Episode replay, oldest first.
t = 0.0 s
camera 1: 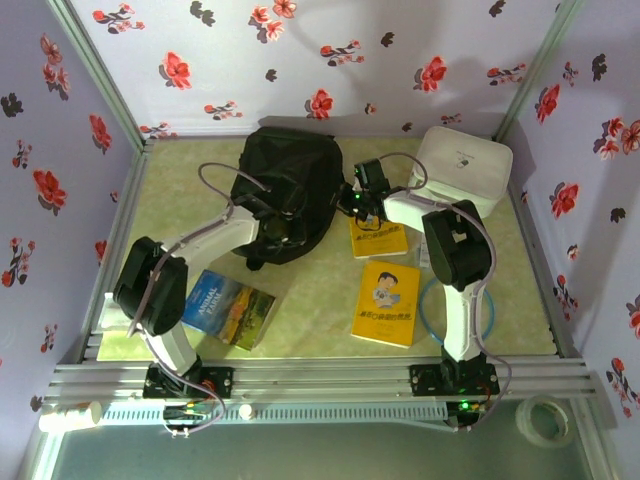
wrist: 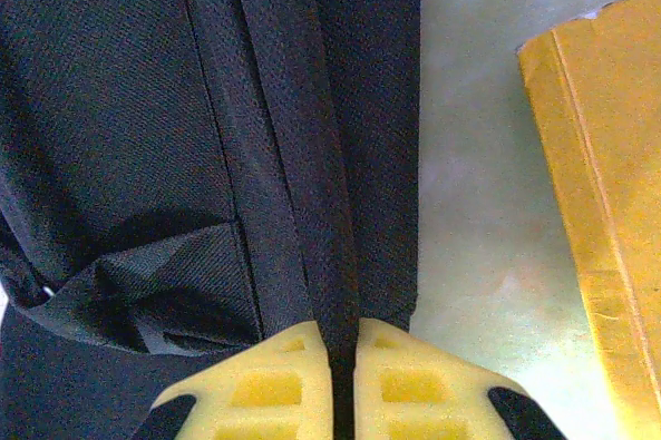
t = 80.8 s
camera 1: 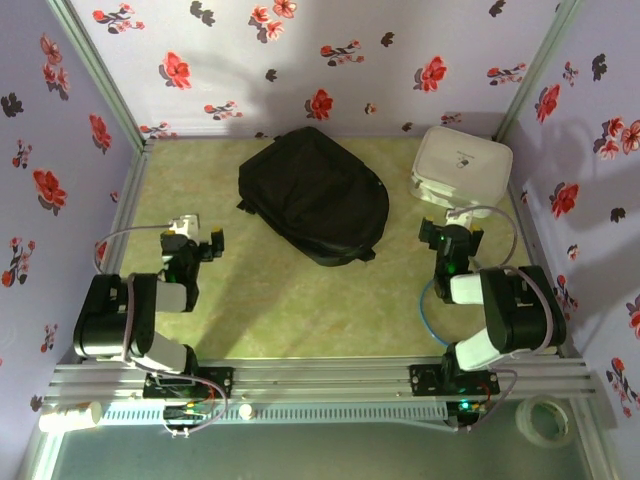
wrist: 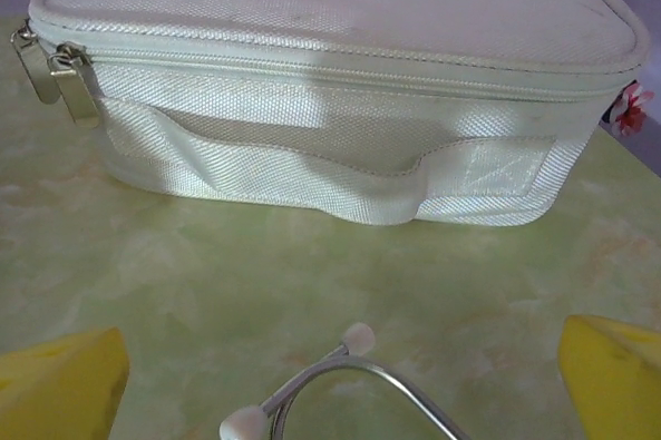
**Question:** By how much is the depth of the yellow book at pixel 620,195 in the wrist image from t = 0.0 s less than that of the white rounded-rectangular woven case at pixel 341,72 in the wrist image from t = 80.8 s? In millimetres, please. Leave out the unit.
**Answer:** 77

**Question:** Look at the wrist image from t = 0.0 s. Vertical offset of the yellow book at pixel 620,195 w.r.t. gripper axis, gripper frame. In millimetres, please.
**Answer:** up: 35

